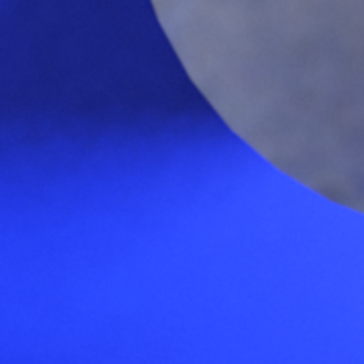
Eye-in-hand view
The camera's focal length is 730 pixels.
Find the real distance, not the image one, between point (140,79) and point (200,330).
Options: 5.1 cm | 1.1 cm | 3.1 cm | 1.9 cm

5.1 cm

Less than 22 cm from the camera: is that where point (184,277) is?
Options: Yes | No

Yes

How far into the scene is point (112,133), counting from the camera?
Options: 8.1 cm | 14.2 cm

14.2 cm

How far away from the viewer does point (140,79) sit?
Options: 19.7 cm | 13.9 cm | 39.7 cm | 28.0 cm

13.9 cm

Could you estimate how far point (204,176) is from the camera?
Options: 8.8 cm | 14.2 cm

14.2 cm

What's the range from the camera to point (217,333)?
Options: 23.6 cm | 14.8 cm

14.8 cm

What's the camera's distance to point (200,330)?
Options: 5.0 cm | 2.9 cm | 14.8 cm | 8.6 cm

14.8 cm

